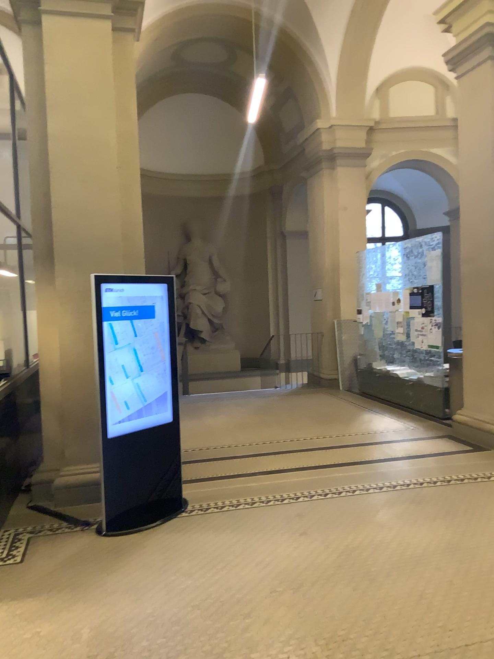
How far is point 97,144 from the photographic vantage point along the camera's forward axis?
4469mm

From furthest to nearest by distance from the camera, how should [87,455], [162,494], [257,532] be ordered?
[87,455] → [162,494] → [257,532]

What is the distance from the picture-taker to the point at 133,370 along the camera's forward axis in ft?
13.4

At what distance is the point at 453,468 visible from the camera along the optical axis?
15.6 ft

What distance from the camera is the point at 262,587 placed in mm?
2994

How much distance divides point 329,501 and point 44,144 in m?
3.63

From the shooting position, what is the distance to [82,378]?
4430 mm

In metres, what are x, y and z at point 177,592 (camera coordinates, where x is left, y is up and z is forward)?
(0.37, -1.47, 2.97)

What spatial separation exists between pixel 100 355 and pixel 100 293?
435mm

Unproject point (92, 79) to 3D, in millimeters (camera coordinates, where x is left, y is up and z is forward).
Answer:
(1250, 1976, 4438)

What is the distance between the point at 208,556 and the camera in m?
3.38

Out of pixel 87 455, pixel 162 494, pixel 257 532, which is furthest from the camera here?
pixel 87 455

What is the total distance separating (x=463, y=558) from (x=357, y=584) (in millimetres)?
719

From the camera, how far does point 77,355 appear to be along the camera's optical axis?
4402 millimetres

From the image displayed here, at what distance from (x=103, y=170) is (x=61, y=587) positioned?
310 centimetres

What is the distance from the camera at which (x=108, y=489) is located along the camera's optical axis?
3.70 m

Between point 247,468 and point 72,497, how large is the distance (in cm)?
154

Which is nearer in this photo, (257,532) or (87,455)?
(257,532)

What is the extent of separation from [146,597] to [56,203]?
9.88ft

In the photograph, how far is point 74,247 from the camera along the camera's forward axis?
14.5 feet

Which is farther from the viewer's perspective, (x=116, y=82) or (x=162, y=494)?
(x=116, y=82)

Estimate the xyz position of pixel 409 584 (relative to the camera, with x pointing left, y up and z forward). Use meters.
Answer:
(-0.89, -1.43, 2.97)
